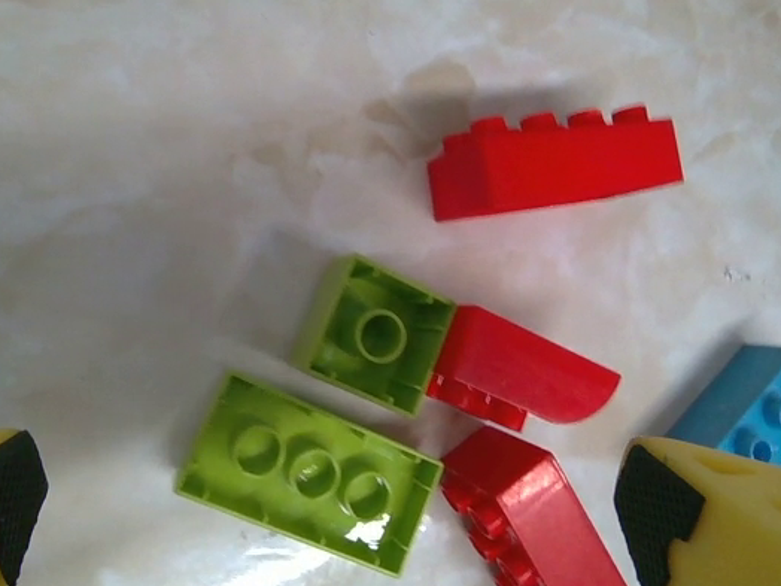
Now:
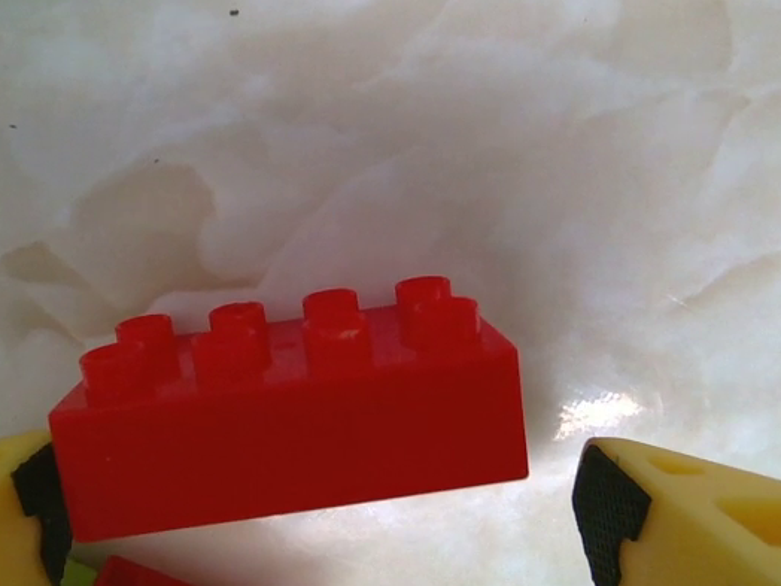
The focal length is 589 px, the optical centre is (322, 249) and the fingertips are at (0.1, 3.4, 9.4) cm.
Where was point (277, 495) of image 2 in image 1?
[563, 192]
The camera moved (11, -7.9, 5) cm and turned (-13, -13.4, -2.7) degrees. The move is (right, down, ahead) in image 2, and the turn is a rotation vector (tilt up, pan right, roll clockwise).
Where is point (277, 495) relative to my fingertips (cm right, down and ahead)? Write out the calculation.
Same point in image 1: (563, 192)
Lens distortion: small
Without the rotation = (563, 192) rotated by (13, 13.4, 2.7) degrees = (770, 50)
Disparity in x = 770 - 277 = 493 px
Pixels from centre = 770 - 322 = 448 px
Depth = (focal length · move right - pixels from centre · move ahead) / disparity = (589 · 11 - 448 · 5) / 493 = (6479 - 2240) / 493 = 4239 / 493 = 8.6 cm
Right of the camera = (x - centre x) · depth / focal length = (277 - 322) · 8.6 / 589 = -0.7 cm
Down from the camera = (y - centre y) · depth / focal length = (495 - 249) · 8.6 / 589 = 3.6 cm
From the fingertips = (right, down, depth) - fingertips = (-0.7, 3.6, 8.6) - (0.1, 3.4, 9.4) = (-0.8, 0.2, -0.8) cm
Between the fingers? yes
